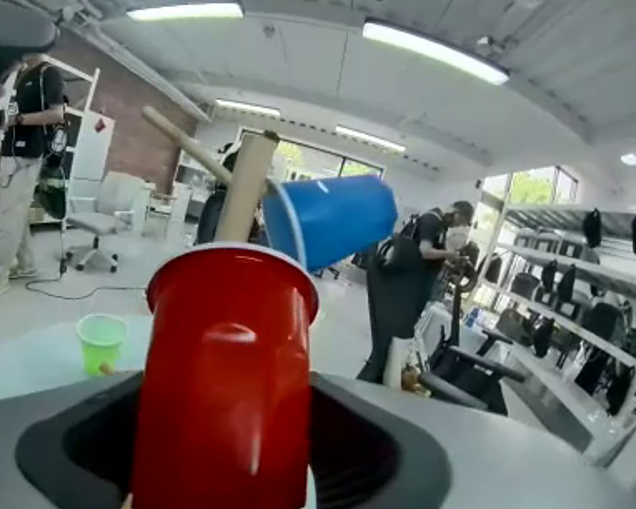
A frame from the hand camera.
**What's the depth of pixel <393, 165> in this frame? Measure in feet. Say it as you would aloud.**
seventeen feet

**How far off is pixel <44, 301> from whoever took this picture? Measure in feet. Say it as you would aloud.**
three feet

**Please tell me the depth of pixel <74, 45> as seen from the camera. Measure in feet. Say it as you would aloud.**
five feet

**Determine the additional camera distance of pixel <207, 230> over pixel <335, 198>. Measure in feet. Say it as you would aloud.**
four feet

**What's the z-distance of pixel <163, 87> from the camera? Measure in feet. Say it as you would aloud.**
eleven feet

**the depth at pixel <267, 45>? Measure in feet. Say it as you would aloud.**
eight feet

